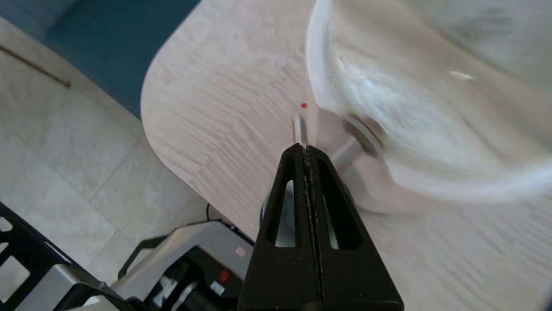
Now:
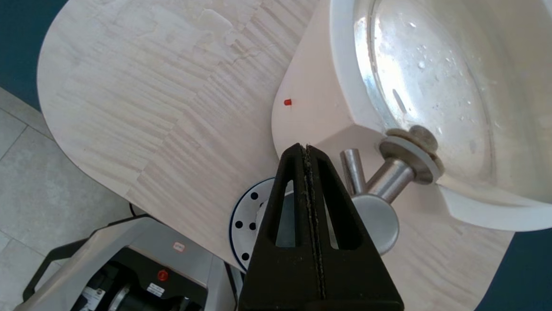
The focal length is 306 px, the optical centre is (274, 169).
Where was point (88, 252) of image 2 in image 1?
[167, 246]
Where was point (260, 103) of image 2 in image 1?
[301, 114]
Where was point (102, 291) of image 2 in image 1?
[175, 281]
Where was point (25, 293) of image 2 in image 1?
[120, 273]
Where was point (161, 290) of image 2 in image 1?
[222, 289]
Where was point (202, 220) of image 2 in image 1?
[243, 208]
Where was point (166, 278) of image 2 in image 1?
[227, 278]
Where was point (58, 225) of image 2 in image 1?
[151, 224]
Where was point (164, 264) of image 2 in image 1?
[226, 265]
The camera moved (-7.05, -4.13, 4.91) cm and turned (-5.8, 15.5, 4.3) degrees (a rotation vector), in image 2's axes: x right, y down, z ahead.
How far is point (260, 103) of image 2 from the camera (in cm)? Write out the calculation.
Same point in image 1: (301, 114)
Lens distortion: small
With the camera's turn undone = (301, 114) rotated by (5.8, -15.5, -4.3) degrees = (212, 81)
Shift in x = 212 − 260 = -48 px
Pixels from centre = 212 − 274 = -62 px
Depth = (focal length × move right − pixels from centre × move ahead) / shift = (306 × (-7.05) − (-62) × 4.91) / (-48) = (-2157.3 − (-304.42)) / (-48) = -1852.88 / (-48) = 38.6 cm
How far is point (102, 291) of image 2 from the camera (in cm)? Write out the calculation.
Same point in image 1: (175, 281)
Lens distortion: small
With the camera's turn undone = (175, 281) rotated by (5.8, -15.5, -4.3) degrees = (87, 270)
Shift in y = 270 − 291 = -21 px
Pixels from centre = 270 − 169 = 101 px
Depth = (focal length × move down − pixels from centre × move ahead) / shift = (306 × (-4.13) − 101 × 4.91) / (-21) = (-1263.78 − 495.91) / (-21) = -1759.69 / (-21) = 83.8 cm
